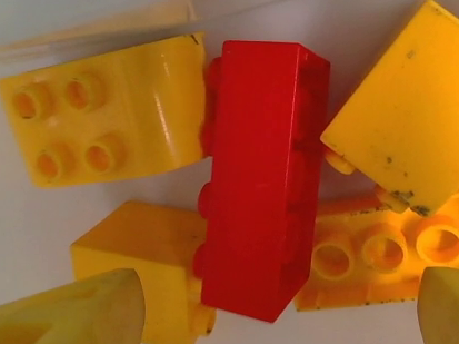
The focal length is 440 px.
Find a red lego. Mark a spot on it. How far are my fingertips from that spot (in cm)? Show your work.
Where the fingertips would meet: pixel (280, 291), depth ≈ 9.4 cm
Red lego: pixel (268, 85), depth ≈ 9.7 cm
Forward = object depth − fingertip depth = 9.7 − 9.4 = 0.3 cm
Right of the fingertips ≈ -0.3 cm
Down from the fingertips ≈ -4.4 cm
Straight-line distance = √(forward² + right² + down²) = √(0.3² + (-0.3)² + (-4.4)²) = 4.4 cm
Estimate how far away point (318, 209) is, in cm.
12.9
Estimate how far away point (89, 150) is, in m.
0.107
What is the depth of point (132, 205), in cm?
15.4
